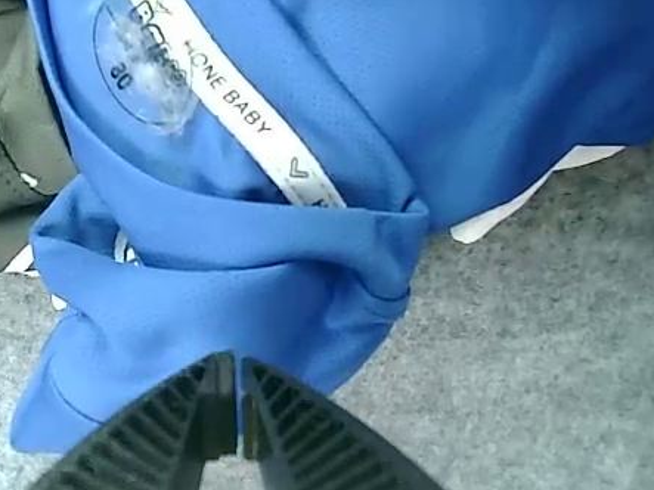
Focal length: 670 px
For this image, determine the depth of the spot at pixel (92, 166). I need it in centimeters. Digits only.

14.7

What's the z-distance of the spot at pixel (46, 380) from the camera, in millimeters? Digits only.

151

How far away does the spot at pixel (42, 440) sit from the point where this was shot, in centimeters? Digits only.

15.9

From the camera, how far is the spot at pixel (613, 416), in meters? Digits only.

0.218

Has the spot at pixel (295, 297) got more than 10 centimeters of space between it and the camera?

yes

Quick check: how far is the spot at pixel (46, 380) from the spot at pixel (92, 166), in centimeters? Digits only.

5.1

